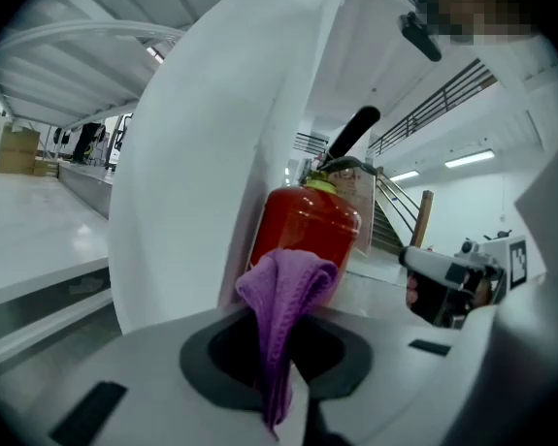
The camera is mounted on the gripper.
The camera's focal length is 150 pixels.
Q: What's the z-distance of the point at (410, 252) from the camera?
A: 0.125 m.
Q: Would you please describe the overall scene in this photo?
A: A gripper with dark tips holds a purple cloth in front of a red fire extinguisher, which stands beside a large white curved surface. To the right, a hand holds a black and white device with a black-and-white square pattern on it. The setting is a bright indoor space with white walls, a staircase and railings in the background, and cardboard boxes at the far left.
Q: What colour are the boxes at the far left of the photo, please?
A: Brown
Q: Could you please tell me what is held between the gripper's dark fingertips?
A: A piece of cloth
Q: Between the point at (388, 163) and the point at (321, 239), which is nearer the lens?
A: The point at (321, 239).
Q: Is the red metal fire extinguisher at (308, 227) out past 0.29 m from the camera? Write 1 for yes and 0 for no.
A: 0
Q: The point at (323, 122) farther than the point at (340, 212) by?
A: 5.237 m.
